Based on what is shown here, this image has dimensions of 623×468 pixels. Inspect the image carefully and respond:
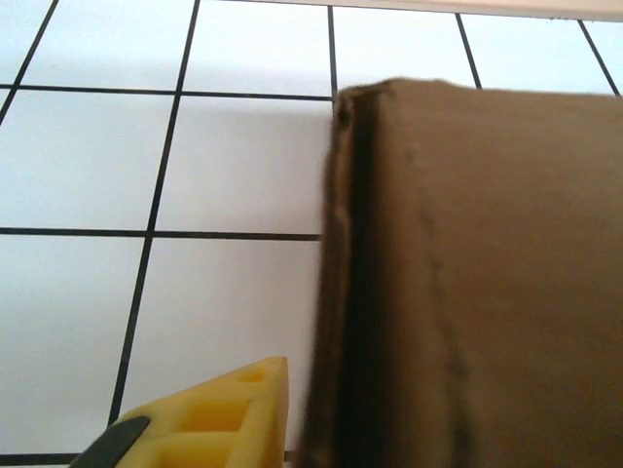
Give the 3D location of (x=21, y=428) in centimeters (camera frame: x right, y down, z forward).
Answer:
(-11.7, 7.8, 15.5)

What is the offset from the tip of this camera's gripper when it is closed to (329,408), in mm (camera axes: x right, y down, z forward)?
(7, 38, 69)

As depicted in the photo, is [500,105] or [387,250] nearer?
[387,250]

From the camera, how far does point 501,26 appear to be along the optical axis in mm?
294

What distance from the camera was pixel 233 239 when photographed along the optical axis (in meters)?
0.200

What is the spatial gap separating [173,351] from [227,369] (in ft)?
0.084

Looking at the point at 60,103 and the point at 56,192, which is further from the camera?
the point at 60,103

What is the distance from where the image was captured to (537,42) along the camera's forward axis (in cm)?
28.8

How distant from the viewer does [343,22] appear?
0.284 m

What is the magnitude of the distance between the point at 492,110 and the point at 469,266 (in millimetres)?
117

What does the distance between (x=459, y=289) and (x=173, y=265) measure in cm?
13.5

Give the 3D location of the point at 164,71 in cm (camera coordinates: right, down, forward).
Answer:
(-9.5, -10.8, 25.1)

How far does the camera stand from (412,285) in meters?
0.168

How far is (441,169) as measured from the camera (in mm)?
202

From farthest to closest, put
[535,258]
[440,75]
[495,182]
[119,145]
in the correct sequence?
[440,75] > [119,145] > [495,182] > [535,258]

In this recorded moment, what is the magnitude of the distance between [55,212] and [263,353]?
132 millimetres

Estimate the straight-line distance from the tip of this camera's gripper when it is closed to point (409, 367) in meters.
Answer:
0.071

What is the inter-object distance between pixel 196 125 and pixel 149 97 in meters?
0.039

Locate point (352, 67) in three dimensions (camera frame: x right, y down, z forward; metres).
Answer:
(0.030, -0.115, 0.263)

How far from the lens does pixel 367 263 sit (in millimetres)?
181

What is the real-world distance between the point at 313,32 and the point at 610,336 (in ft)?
0.834

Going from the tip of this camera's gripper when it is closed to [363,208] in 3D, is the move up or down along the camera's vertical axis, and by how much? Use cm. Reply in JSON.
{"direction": "up", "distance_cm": 4.9}

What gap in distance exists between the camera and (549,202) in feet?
0.638

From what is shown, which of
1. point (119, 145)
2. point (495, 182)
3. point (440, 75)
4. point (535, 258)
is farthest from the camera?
point (440, 75)

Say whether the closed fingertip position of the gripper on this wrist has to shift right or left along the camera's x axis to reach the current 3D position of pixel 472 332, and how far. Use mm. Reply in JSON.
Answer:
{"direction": "right", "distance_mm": 65}

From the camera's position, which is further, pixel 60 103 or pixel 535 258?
pixel 60 103

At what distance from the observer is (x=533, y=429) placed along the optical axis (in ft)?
0.455
